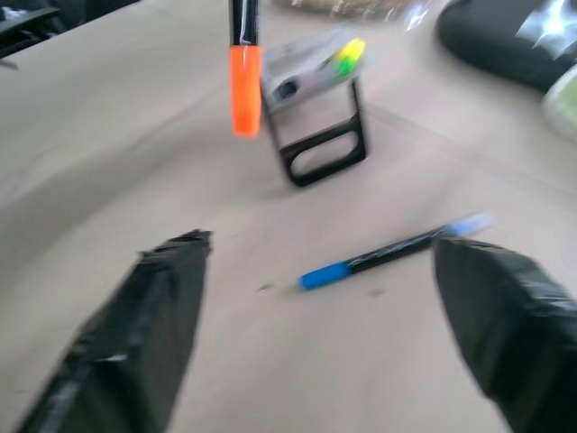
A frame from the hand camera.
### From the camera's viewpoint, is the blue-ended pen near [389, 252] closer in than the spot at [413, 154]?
yes

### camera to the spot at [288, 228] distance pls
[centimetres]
26.6 centimetres

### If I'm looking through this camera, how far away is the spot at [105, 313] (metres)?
0.062 metres

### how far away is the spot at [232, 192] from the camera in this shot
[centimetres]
29.2 centimetres

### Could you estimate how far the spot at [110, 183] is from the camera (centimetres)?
31.3 centimetres

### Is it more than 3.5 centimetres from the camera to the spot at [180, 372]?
yes

